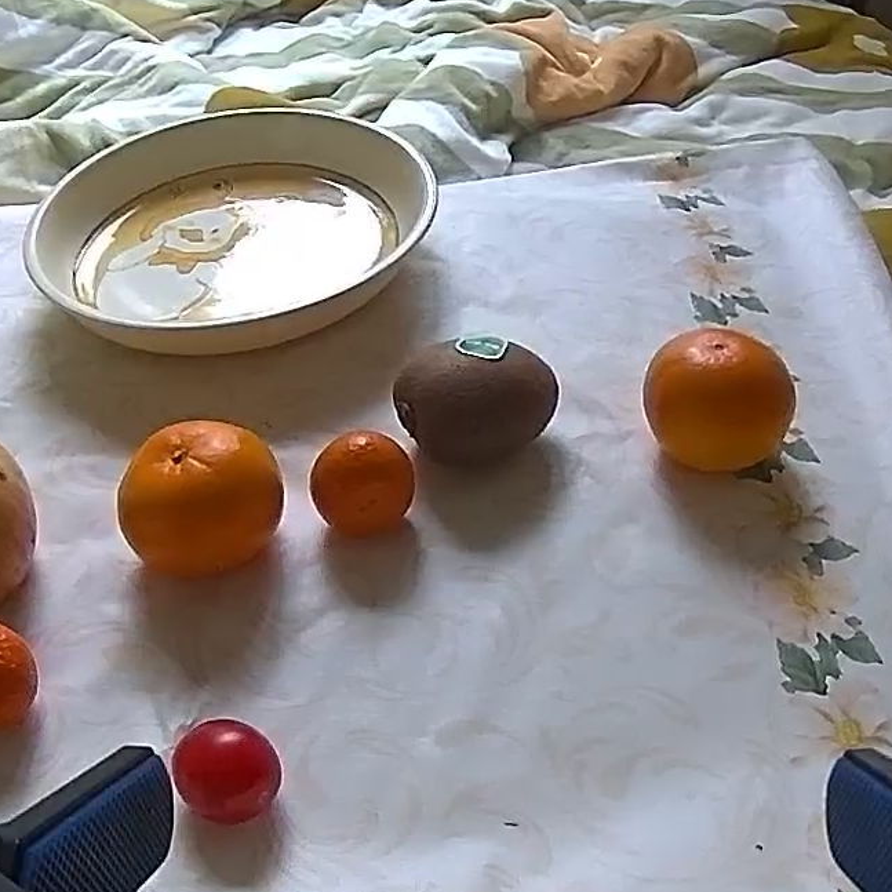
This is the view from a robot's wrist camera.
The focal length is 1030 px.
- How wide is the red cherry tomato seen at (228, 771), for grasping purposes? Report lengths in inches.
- Roughly 1.2 inches.
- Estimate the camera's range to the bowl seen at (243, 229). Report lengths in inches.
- The camera is 19.2 inches from the bowl seen at (243, 229).
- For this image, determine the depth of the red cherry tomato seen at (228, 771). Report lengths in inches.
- I'd say 10.9 inches.
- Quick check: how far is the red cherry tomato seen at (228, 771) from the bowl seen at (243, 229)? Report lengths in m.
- Close to 0.304 meters.
